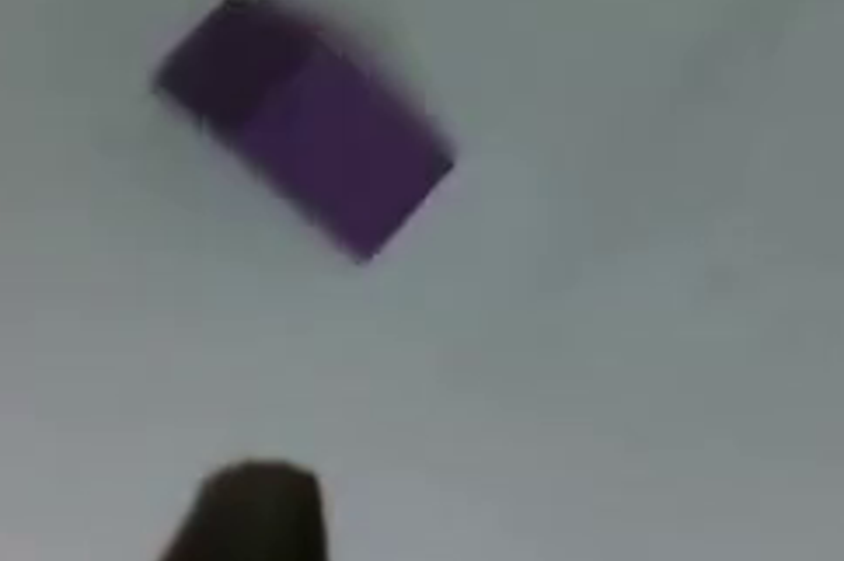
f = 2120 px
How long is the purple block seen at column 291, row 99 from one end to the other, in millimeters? Looks like 56 mm.
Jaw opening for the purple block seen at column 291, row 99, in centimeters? I'd say 2.6 cm.
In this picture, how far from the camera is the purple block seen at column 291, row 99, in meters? Estimated at 0.372 m.
